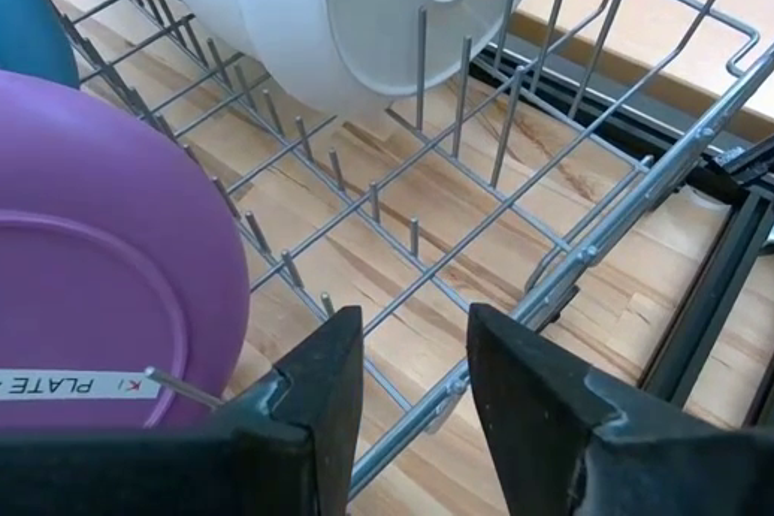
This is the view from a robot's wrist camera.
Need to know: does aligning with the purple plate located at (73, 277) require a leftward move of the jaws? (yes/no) yes
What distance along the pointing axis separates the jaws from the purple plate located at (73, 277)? 0.046 meters
